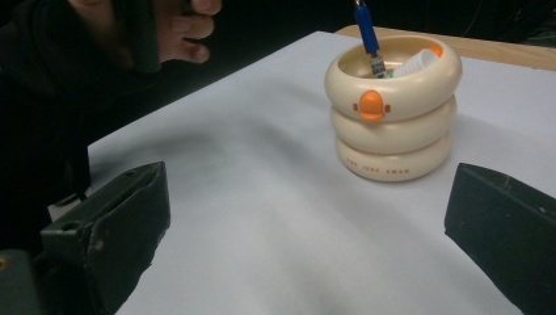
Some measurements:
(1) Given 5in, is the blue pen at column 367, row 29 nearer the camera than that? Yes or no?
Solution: no
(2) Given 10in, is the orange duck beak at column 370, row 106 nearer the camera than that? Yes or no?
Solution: yes
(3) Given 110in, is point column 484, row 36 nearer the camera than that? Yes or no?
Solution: yes
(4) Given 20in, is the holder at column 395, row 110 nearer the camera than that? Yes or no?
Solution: yes
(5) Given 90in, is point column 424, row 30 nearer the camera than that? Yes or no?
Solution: yes
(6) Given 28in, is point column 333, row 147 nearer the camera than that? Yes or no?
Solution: yes
